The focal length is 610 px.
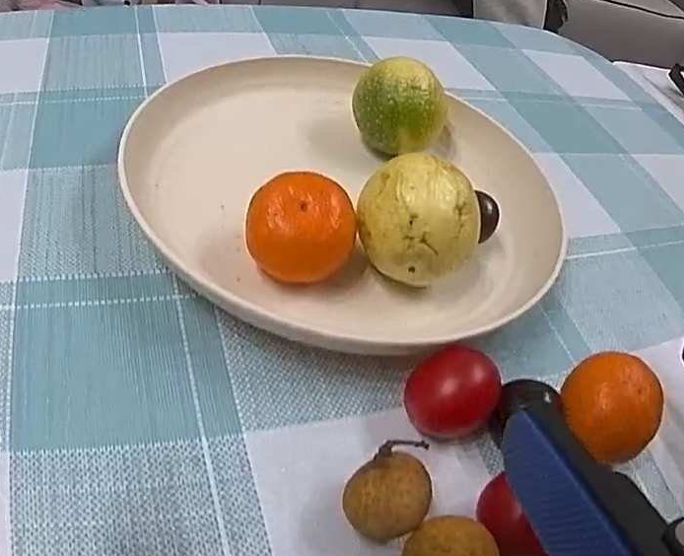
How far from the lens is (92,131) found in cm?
28.1

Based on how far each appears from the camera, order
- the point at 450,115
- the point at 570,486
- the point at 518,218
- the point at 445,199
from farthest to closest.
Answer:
the point at 450,115, the point at 518,218, the point at 445,199, the point at 570,486

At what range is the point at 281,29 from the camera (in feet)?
1.35

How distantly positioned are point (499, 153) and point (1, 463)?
26.5 cm

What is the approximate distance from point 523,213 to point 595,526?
0.711 ft

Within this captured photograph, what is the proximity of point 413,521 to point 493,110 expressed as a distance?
0.975ft

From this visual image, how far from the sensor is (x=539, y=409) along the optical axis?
0.363ft

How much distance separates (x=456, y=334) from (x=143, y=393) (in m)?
0.10

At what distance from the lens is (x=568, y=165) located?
13.96 inches

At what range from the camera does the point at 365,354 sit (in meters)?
0.20

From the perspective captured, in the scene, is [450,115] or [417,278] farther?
[450,115]

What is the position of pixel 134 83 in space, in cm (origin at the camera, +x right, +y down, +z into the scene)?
(-11.8, -11.2, 32.2)

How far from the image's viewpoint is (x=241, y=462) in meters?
0.18

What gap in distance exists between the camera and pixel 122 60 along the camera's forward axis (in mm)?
337

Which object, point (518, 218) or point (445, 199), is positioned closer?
point (445, 199)

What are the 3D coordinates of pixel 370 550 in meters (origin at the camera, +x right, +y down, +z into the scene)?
(0.011, 0.081, 0.169)

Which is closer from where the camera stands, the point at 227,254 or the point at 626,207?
the point at 227,254

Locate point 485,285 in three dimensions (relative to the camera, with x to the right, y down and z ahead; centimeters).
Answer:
(6.1, 0.4, 25.4)

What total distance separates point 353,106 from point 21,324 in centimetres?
18.8

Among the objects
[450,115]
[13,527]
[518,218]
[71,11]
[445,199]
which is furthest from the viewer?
[71,11]

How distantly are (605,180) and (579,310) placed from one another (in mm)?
129

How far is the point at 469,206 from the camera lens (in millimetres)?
221

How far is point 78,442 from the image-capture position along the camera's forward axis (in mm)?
171
